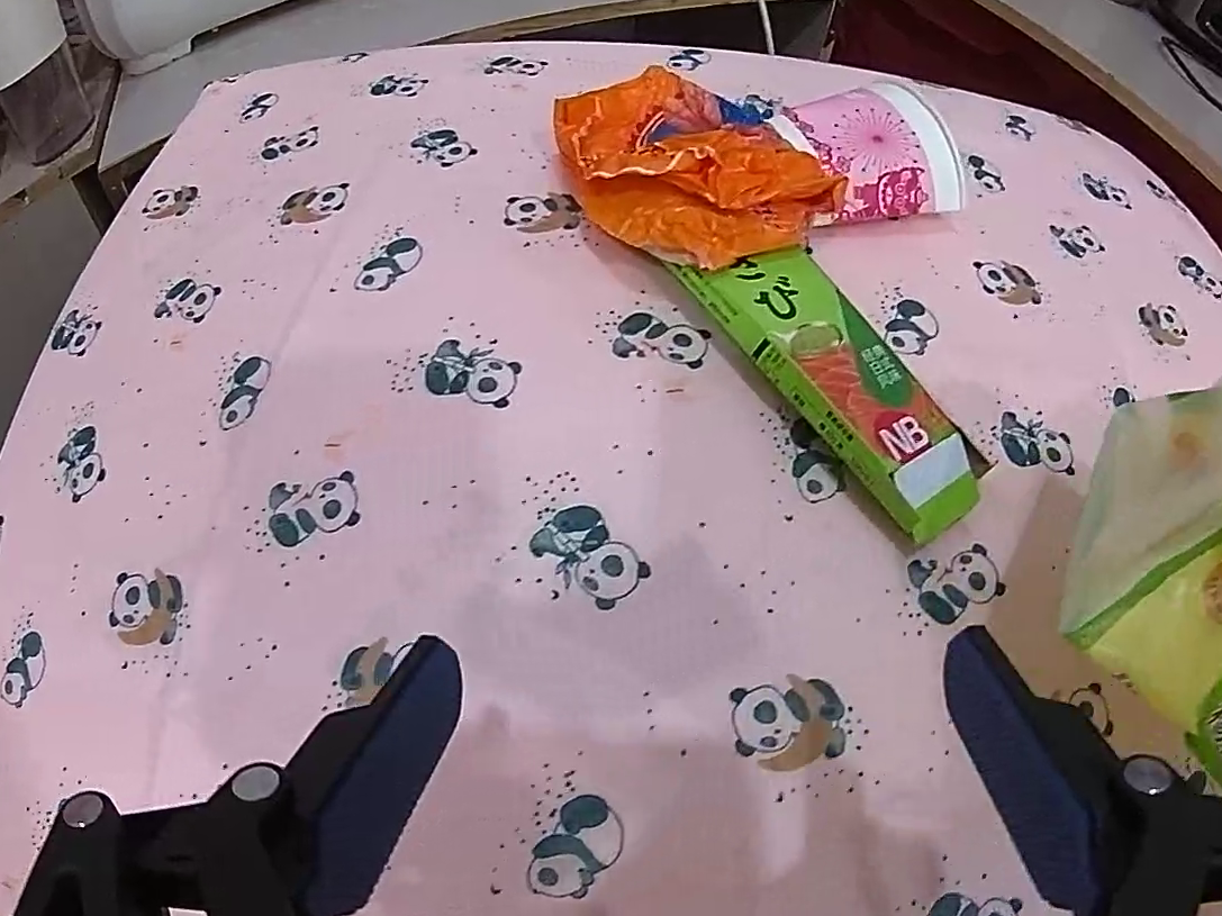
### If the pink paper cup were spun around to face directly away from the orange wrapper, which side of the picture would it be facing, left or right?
right

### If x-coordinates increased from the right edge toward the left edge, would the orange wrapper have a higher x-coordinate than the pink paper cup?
yes

